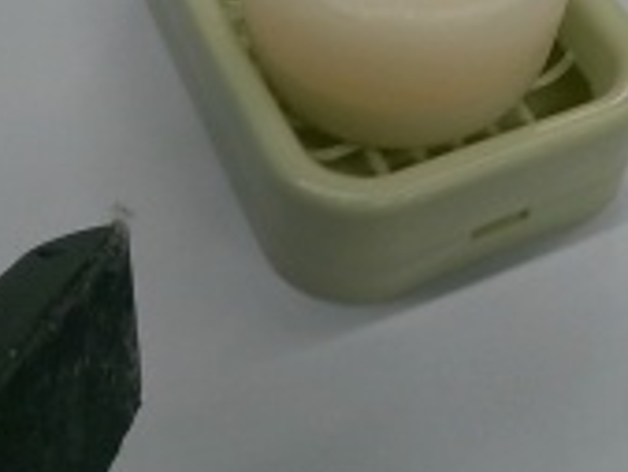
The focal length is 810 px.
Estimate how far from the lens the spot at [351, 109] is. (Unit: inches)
6.0 inches
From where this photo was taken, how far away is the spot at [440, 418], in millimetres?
152 millimetres
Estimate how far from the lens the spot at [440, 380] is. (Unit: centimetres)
15.6 centimetres
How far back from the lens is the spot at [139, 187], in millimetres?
181 millimetres
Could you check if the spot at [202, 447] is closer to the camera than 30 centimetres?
yes
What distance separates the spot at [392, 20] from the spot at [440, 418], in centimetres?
7.4 centimetres
